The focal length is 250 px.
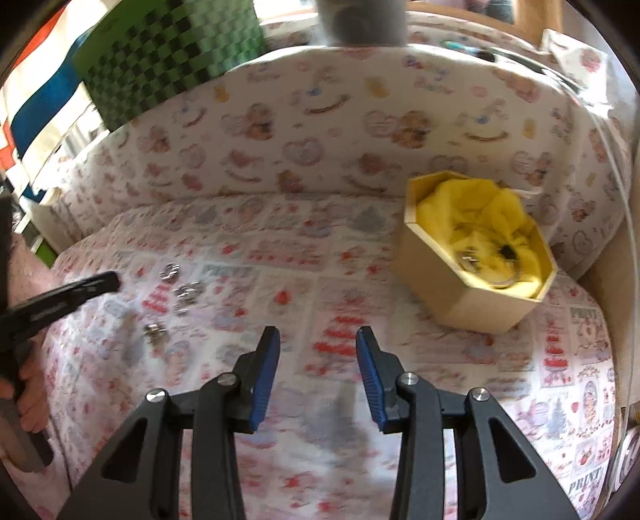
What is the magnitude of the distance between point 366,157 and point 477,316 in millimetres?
156

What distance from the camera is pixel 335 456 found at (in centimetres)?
10.5

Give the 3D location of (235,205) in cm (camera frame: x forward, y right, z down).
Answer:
(25.2, -9.2, -7.0)

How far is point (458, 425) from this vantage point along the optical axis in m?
0.061

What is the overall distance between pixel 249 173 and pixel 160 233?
131 mm

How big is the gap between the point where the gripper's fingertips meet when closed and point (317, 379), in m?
0.029

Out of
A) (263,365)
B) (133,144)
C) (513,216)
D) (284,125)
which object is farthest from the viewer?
(133,144)

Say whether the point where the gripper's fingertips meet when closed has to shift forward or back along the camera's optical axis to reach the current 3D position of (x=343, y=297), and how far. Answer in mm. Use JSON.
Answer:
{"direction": "forward", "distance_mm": 38}

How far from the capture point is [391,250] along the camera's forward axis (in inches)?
7.37

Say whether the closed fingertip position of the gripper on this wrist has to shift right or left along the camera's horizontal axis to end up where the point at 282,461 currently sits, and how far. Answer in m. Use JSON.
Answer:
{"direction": "left", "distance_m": 0.021}

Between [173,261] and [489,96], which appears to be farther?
[173,261]

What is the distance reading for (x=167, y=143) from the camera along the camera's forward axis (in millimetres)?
212

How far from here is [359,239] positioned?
0.199 m

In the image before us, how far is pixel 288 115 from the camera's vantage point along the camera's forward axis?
0.176 meters

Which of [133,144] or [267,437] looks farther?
[133,144]

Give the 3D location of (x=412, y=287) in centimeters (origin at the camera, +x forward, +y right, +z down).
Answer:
(14.9, 6.0, 1.2)

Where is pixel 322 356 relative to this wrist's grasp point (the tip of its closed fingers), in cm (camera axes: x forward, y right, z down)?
(1.5, 0.1, 1.6)

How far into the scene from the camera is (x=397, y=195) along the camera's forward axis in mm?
222

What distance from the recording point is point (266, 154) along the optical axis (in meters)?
0.213

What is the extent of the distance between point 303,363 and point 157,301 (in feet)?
0.497

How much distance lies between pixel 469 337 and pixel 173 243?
28.5 cm

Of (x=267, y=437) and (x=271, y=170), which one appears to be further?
(x=271, y=170)

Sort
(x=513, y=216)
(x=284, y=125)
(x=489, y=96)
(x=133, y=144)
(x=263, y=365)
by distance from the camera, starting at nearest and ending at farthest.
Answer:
1. (x=263, y=365)
2. (x=489, y=96)
3. (x=513, y=216)
4. (x=284, y=125)
5. (x=133, y=144)

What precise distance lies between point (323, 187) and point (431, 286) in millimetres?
154

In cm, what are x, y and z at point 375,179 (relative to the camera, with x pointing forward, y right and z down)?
(21.3, 5.3, -8.5)

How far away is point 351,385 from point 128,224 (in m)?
0.373

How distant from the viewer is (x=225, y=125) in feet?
0.623
